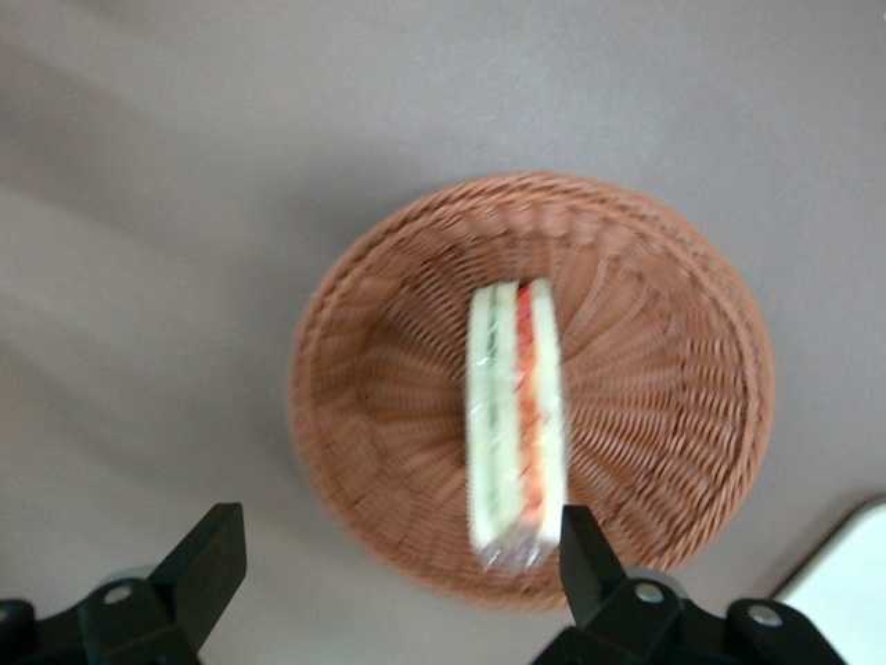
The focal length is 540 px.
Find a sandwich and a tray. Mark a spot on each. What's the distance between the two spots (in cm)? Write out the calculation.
Sandwich: at (517, 416), depth ≈ 28.8 cm
Tray: at (847, 575), depth ≈ 40.6 cm
Offset in the image plane ≈ 30.1 cm
Depth offset = 40.6 − 28.8 = 11.8 cm
Straight-line distance = √(offset in the image plane² + depth offset²) = √(30.1² + 11.8²) = 32.3 cm
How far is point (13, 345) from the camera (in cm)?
39.8
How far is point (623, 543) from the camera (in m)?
0.371
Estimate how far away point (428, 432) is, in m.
0.382
